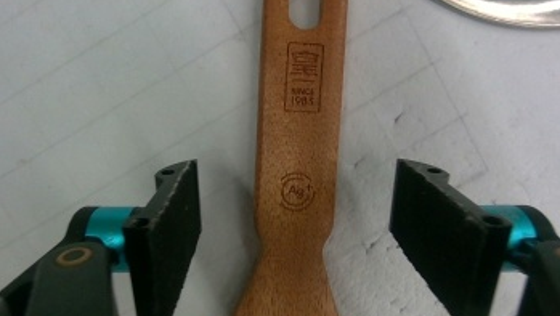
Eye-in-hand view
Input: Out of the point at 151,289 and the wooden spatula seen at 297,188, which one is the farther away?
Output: wooden spatula seen at 297,188
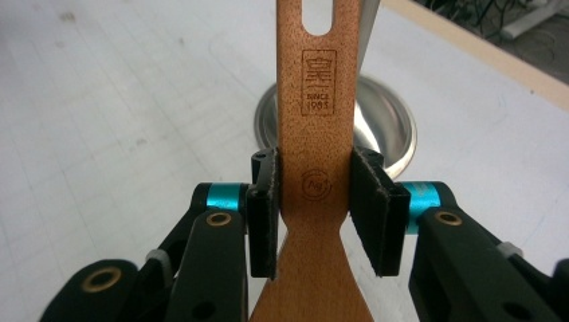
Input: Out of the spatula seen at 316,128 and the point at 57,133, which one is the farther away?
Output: point at 57,133
